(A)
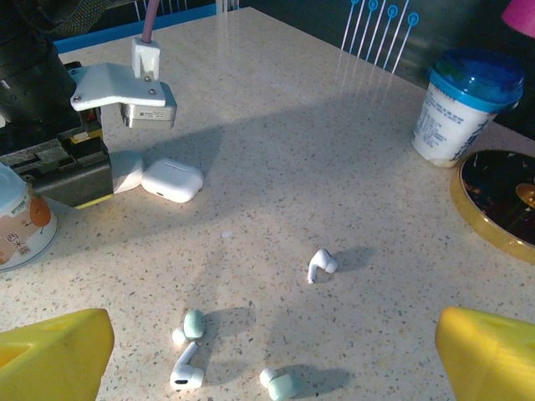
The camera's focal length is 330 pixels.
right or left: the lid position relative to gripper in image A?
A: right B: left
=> A
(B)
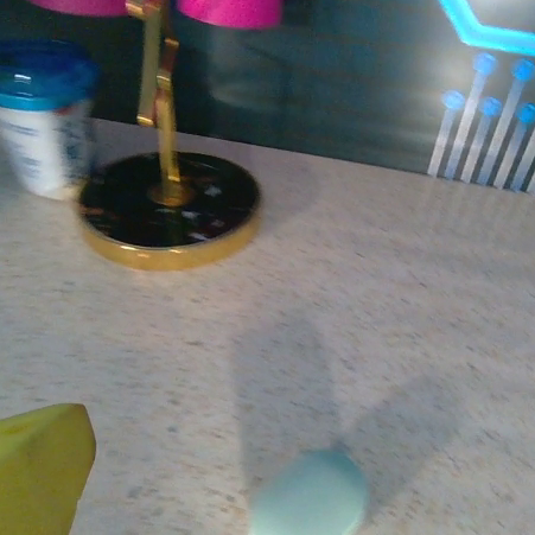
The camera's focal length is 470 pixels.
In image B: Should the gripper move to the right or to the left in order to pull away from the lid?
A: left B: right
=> B
